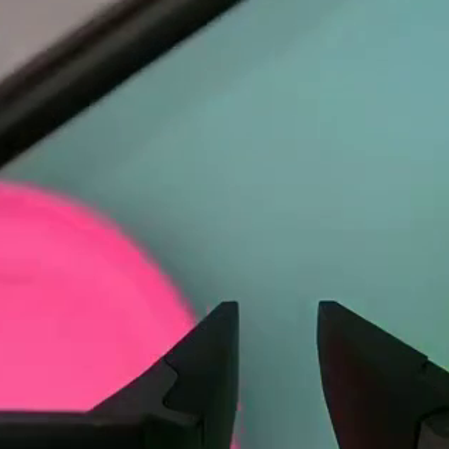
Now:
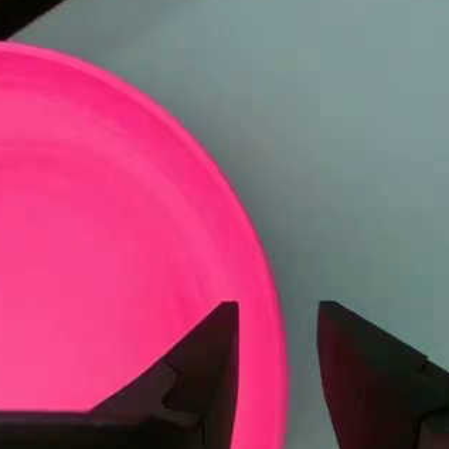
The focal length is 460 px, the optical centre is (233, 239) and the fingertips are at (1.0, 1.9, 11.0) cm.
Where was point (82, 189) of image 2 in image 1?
[64, 297]
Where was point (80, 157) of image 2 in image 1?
[61, 270]
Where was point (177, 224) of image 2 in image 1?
[147, 325]
